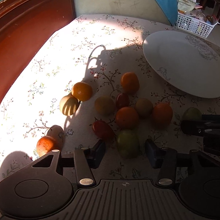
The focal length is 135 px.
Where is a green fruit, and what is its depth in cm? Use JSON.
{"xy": [127, 142], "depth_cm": 15.1}
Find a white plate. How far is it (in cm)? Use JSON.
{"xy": [185, 63], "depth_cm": 25.1}
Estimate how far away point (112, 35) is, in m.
0.289
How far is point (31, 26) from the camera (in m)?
0.209
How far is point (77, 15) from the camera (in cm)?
36.0
